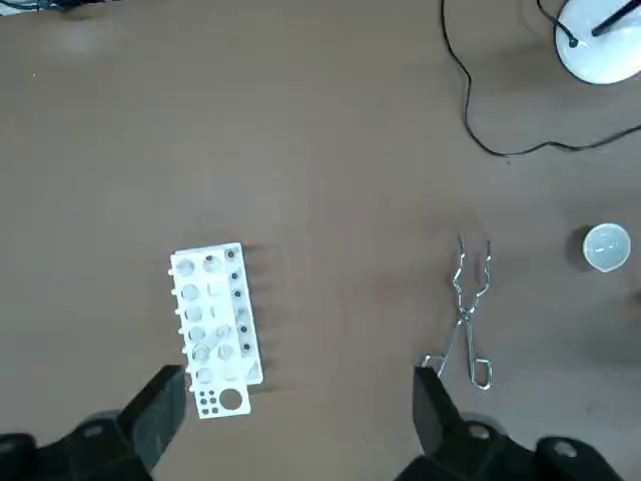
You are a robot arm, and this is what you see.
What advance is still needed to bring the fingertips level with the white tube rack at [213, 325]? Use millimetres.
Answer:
approximately 336 millimetres
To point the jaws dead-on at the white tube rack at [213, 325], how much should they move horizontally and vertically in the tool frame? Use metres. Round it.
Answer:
left: 0.14 metres, down: 0.10 metres
